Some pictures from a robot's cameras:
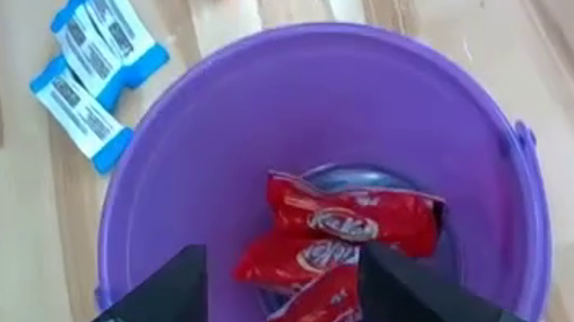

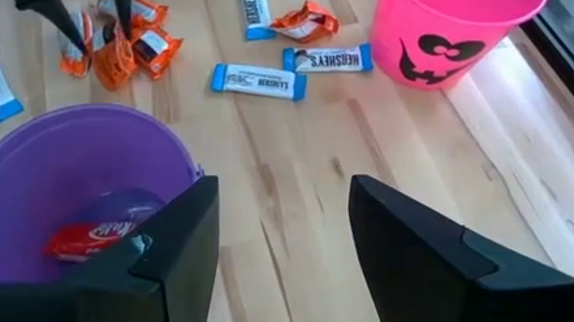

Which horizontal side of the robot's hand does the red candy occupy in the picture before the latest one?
Right
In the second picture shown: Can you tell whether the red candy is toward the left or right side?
Left
